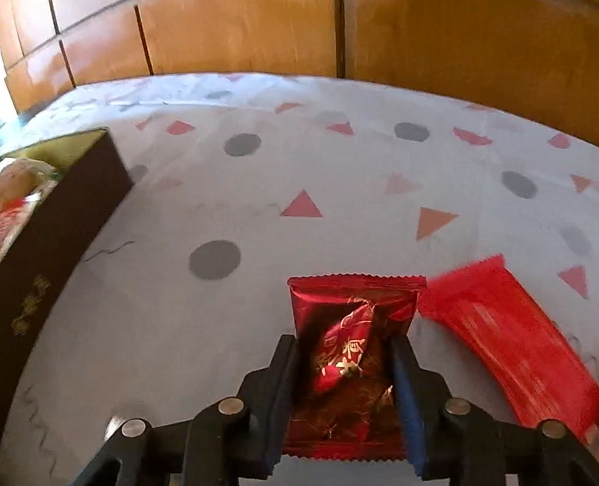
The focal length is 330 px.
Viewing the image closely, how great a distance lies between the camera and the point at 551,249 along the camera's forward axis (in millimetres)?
167

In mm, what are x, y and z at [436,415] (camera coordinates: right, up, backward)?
(34, -45, -71)

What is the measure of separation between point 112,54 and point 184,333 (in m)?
0.66

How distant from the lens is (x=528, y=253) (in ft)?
0.55

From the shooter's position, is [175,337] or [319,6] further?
[319,6]

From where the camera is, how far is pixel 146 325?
0.526 feet

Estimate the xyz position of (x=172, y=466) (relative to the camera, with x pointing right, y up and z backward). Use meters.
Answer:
(-0.035, -0.056, -0.066)

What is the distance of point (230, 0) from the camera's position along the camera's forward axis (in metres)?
0.36

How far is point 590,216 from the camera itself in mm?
181

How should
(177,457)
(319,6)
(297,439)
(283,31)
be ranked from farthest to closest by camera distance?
(283,31) > (319,6) > (297,439) > (177,457)

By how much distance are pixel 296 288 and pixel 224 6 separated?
1.449 ft

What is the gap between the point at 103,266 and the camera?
0.19 meters

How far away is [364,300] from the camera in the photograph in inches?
4.26

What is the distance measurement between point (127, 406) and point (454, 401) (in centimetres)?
14.4

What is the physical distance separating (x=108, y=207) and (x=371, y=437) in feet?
0.75

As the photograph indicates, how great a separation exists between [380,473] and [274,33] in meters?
0.46

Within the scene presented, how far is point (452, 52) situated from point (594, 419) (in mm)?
358

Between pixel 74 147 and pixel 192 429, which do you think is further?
pixel 74 147

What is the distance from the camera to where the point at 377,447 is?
90 mm

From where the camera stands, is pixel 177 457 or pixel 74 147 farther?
pixel 74 147

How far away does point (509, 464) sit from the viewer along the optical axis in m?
0.05

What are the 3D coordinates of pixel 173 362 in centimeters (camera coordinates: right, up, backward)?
(-6.3, -5.7, -14.6)

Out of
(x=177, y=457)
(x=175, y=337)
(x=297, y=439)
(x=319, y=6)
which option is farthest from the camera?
(x=319, y=6)
